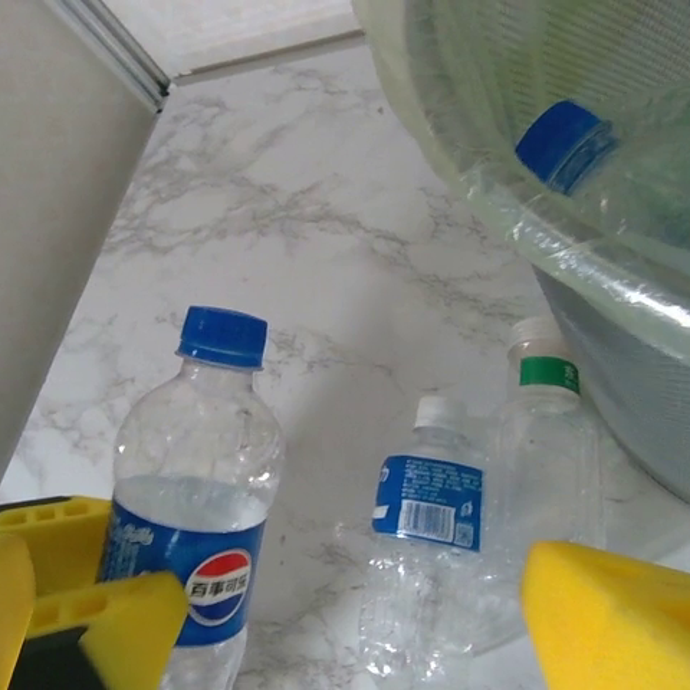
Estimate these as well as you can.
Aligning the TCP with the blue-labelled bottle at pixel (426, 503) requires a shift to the right.
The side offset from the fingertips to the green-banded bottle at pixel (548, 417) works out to one hundred seventy millimetres right.
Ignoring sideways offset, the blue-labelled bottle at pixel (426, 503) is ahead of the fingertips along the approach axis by one hundred eighty-two millimetres.
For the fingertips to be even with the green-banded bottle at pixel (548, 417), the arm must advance two hundred thirty-seven millimetres.
